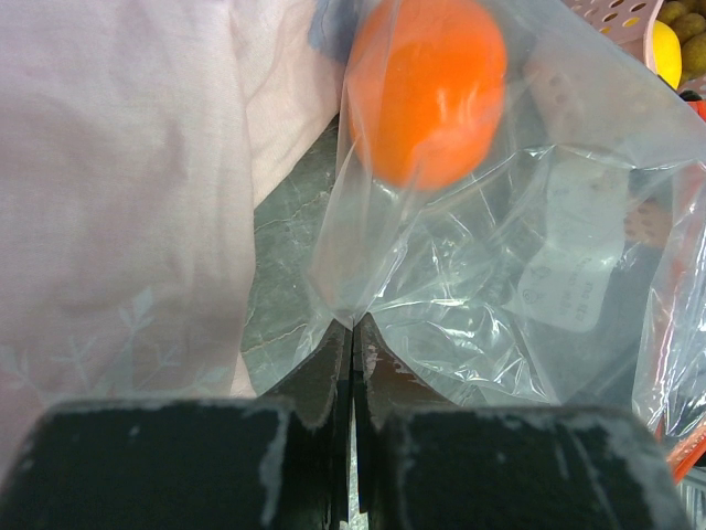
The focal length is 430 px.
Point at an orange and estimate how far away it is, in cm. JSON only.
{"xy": [427, 63], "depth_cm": 16.5}
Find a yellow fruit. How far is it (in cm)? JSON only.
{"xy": [665, 43], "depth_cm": 28.5}
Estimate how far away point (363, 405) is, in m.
0.07
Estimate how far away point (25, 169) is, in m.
0.09
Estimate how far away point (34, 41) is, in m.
0.09
